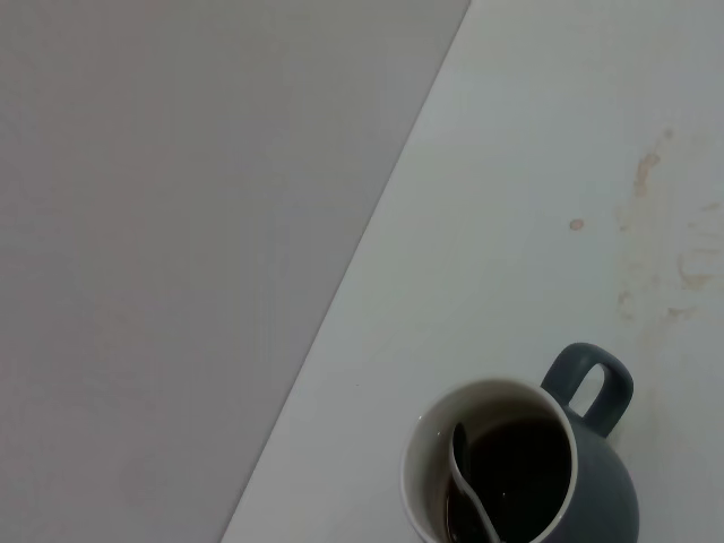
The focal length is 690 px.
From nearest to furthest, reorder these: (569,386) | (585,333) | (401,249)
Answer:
(569,386) < (585,333) < (401,249)

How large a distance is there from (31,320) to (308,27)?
266mm

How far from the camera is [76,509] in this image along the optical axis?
14.60 inches

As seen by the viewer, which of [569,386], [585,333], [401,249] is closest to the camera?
[569,386]

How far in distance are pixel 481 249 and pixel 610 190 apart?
89mm

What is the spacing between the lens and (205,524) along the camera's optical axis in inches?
17.47

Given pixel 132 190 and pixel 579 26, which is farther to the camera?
pixel 579 26

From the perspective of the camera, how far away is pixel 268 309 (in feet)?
1.546

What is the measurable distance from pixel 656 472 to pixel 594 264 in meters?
0.130

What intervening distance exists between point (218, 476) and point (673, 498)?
26.9cm

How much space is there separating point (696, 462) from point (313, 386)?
0.247m

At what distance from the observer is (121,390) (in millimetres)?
386

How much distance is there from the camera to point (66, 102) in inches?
13.60

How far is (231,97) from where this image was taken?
0.429 meters

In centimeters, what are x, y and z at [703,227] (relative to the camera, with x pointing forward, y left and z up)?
(39.0, -19.5, 2.6)

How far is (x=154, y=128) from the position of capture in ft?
1.269

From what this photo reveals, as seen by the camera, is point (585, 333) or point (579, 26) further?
point (579, 26)

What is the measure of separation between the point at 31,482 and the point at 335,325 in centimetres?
22.6

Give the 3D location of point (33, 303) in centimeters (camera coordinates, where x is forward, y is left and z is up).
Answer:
(34.2, 15.8, -1.4)

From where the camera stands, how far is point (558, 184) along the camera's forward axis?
0.464 meters

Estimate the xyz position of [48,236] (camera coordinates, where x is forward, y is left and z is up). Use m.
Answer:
(0.345, 0.152, 0.019)

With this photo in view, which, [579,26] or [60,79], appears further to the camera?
[579,26]

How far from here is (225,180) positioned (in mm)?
431
